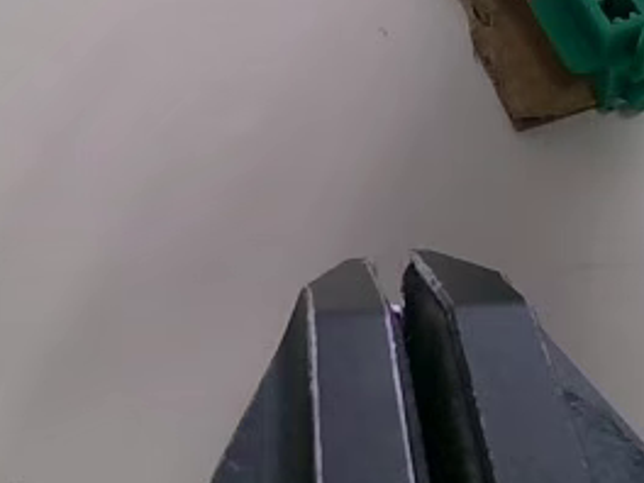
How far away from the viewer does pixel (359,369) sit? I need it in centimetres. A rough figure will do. About 7 centimetres from the camera.
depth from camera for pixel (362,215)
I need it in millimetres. Close to 127 millimetres.
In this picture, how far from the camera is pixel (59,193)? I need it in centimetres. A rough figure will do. Looks like 13 centimetres.
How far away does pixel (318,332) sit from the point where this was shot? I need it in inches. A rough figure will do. It's roughly 3 inches from the lens.
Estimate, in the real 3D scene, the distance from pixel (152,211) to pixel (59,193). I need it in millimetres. About 14 millimetres apart.
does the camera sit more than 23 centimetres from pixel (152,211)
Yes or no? no
